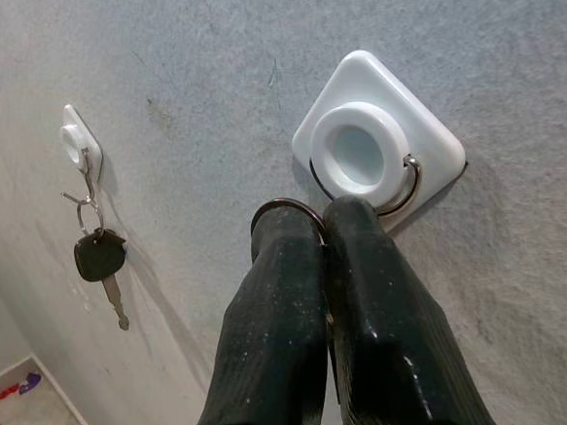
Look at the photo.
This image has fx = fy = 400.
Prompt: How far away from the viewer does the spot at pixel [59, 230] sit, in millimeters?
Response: roughly 398 mm

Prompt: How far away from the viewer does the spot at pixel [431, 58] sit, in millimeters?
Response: roughly 85 mm

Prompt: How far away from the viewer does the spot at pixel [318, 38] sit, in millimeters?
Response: roughly 103 mm

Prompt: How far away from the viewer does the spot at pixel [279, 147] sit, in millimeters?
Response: roughly 131 mm

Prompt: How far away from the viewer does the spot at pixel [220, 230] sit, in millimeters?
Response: roughly 181 mm

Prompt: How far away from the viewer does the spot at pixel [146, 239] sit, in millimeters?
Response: roughly 248 mm

